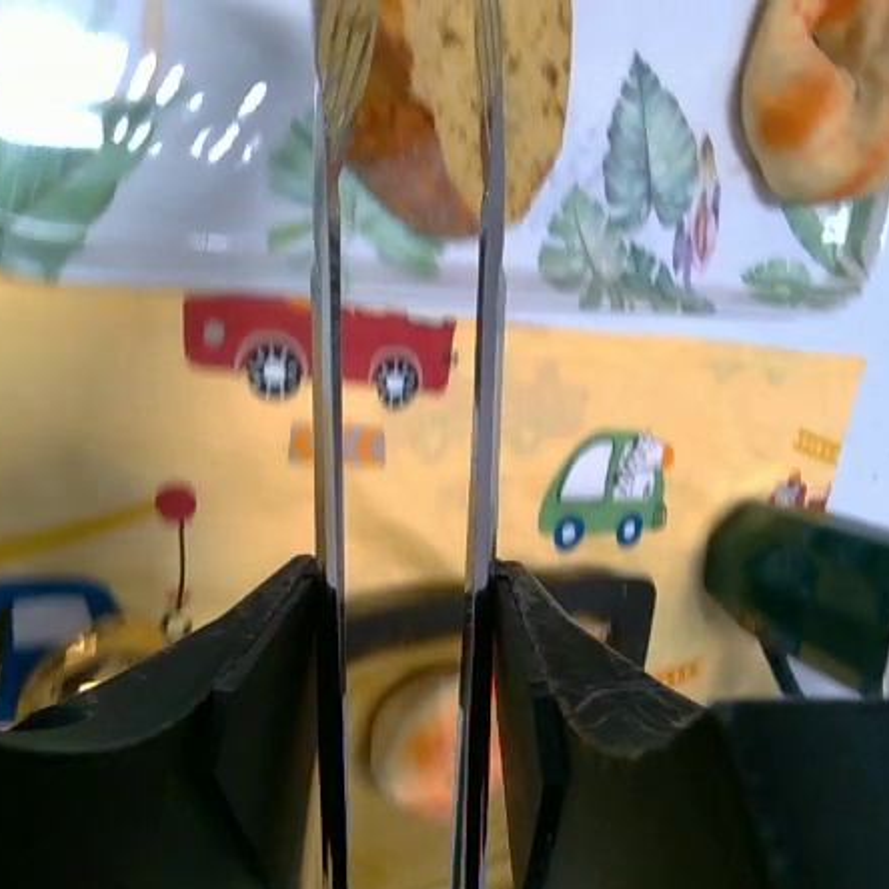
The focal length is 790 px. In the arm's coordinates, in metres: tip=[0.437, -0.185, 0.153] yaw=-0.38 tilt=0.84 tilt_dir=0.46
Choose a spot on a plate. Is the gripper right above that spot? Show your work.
Plate: at (75, 141)
Spot straight below the gripper: (178, 444)
Gap right in the image ~ -0.022 m
Gap up in the image ~ 0.088 m
Image right, in the arm's axes = (cos(yaw), sin(yaw)) = (cos(-0.38), sin(-0.38)) = (0.929, -0.371)
Image up, in the arm's axes = (-sin(yaw), cos(yaw)) = (0.371, 0.929)
Move = gap right * image right + gap up * image up = -0.022 * (0.929, -0.371) + 0.088 * (0.371, 0.929) = (0.012, 0.090) m
New position = tip + move = (0.437, -0.185) + (0.012, 0.090) = (0.449, -0.095) m
Distance to move = sqrt(0.012**2 + 0.090**2) = 0.091 m
Lined up (within 0.02 m)? 0.091 >= 0.02, so no
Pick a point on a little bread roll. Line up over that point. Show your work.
Little bread roll: at (843, 109)
Spot straight below the gripper: (178, 444)
Gap right in the image ~ 0.275 m
Gap up in the image ~ 0.116 m
Image right, in the arm's axes = (cos(yaw), sin(yaw)) = (cos(-0.38), sin(-0.38)) = (0.929, -0.371)
Image up, in the arm's axes = (-sin(yaw), cos(yaw)) = (0.371, 0.929)
Move = gap right * image right + gap up * image up = 0.275 * (0.929, -0.371) + 0.116 * (0.371, 0.929) = (0.299, 0.006) m
New position = tip + move = (0.437, -0.185) + (0.299, 0.006) = (0.736, -0.179) m
Distance to move = sqrt(0.299**2 + 0.006**2) = 0.299 m
Already lined up (within 0.02 m)? 0.299 >= 0.02, so no
